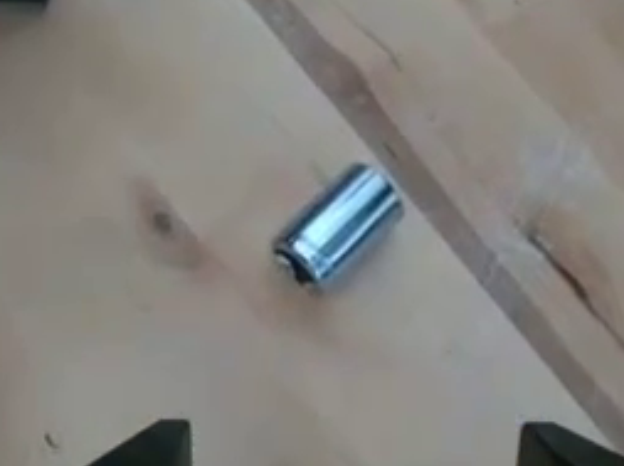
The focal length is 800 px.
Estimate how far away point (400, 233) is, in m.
0.18
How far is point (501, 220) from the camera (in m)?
0.18
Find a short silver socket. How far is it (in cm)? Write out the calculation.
Pixel: (334, 228)
Opposite edges: (291, 276), (388, 178)
Size in the image = sqrt((388 - 291)^2 + (276 - 178)^2) = 138 px
Physical size ≈ 3.0 cm
Distance from the camera = focal length * physical size / size in the image = 800 * 3.0 / 138 = 17.4 cm
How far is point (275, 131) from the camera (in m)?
0.19
